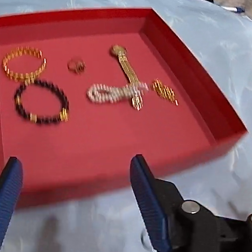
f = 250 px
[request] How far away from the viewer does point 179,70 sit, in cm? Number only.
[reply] 32.6
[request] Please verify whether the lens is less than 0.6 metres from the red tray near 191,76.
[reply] Yes
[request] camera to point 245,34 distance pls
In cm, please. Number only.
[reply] 44.9
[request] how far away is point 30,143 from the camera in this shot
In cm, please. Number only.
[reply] 22.6
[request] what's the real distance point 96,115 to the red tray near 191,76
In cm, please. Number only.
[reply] 13.4
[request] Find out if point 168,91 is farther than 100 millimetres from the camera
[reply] Yes
